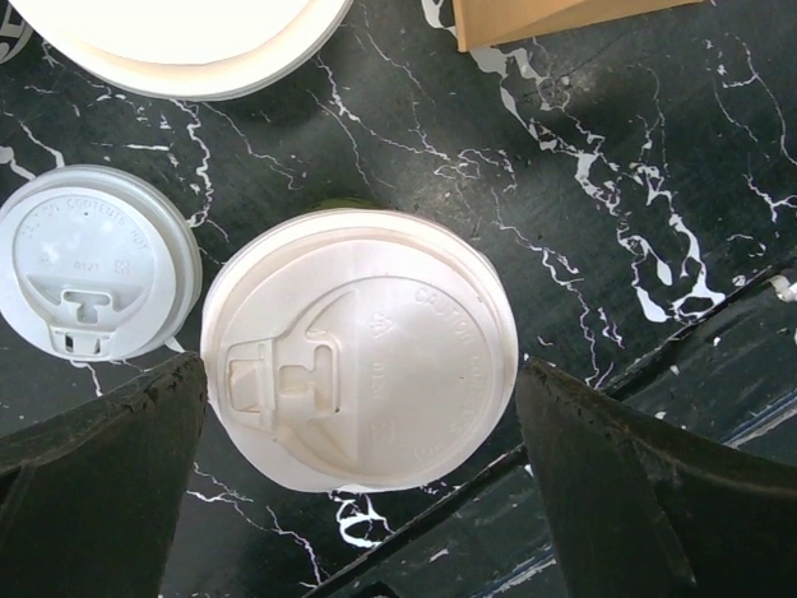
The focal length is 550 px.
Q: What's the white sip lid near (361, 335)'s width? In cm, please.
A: 8.4 centimetres
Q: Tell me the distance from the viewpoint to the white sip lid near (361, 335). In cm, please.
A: 14.2 centimetres
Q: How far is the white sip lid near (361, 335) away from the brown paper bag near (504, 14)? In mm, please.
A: 114 millimetres
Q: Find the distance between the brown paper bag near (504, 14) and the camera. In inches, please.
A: 6.9 inches
